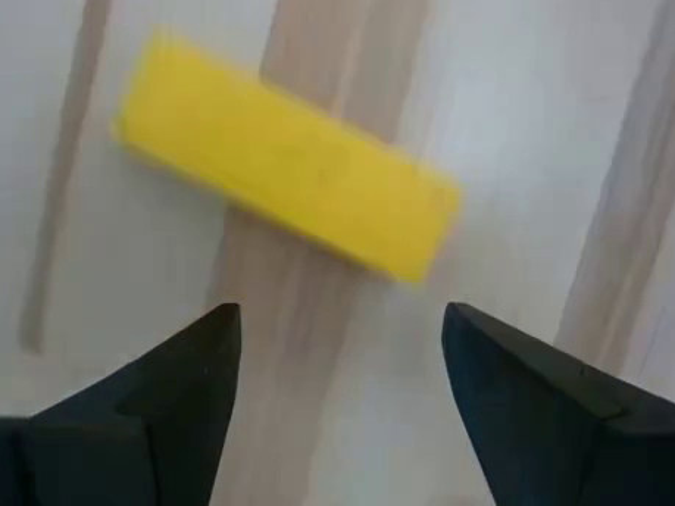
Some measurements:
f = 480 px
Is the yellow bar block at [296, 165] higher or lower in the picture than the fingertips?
higher
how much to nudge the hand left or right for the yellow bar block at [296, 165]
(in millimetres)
left 12 millimetres
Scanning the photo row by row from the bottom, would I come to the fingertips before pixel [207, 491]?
no
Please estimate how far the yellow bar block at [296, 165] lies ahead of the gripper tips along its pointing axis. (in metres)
0.008 metres
